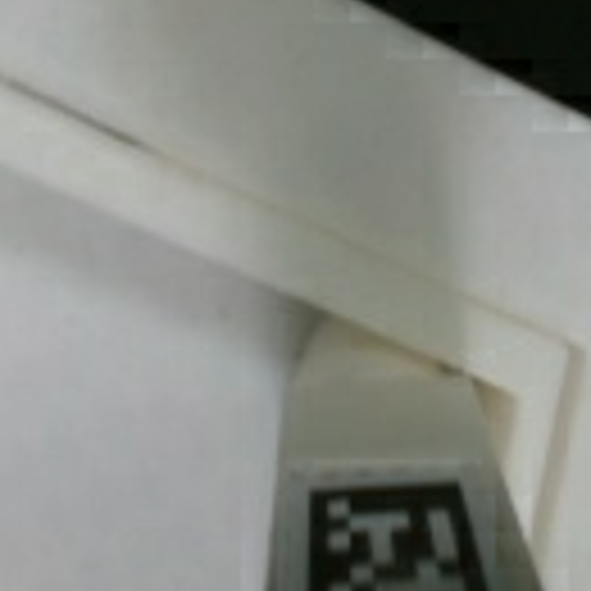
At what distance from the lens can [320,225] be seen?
11.1 cm

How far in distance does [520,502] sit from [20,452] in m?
0.09

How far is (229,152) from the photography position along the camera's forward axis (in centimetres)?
11.0

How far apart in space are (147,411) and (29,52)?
0.05 m

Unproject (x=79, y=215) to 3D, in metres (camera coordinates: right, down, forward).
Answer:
(-0.040, -0.008, 0.137)

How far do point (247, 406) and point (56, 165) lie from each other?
1.86 inches

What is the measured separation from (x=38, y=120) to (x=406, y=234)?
56 millimetres

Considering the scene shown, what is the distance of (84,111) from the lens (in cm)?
10.9

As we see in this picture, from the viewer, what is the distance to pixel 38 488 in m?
0.14

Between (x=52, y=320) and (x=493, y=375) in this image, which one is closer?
(x=493, y=375)

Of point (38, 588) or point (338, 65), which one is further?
point (38, 588)

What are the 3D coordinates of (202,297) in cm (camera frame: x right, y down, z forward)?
(-1.8, 0.0, 13.9)

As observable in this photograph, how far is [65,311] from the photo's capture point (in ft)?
0.46

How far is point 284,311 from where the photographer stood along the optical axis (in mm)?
140

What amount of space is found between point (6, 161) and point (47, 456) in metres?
0.04

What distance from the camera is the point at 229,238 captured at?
0.11 meters

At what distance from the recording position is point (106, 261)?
0.14 metres

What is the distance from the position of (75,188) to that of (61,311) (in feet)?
0.11

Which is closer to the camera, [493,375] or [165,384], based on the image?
[493,375]

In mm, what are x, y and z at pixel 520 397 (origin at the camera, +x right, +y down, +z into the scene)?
(37, 9, 115)

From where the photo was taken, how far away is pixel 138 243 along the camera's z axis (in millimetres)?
138
